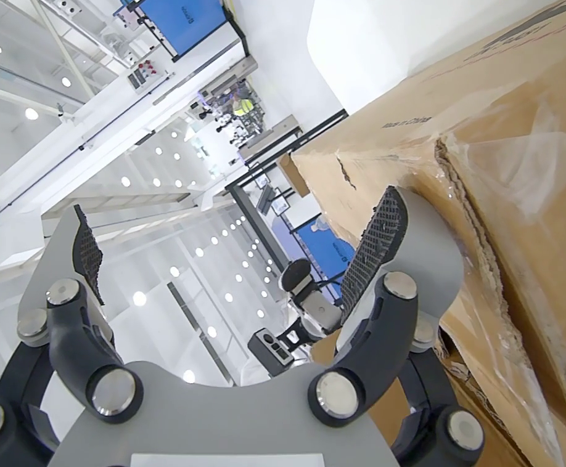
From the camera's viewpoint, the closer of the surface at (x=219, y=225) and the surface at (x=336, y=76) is the surface at (x=336, y=76).
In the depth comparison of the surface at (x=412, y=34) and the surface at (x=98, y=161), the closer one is the surface at (x=412, y=34).
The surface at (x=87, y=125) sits 365cm from the camera.
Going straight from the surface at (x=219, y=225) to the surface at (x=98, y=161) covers 342cm.
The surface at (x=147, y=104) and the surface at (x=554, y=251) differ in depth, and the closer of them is the surface at (x=554, y=251).
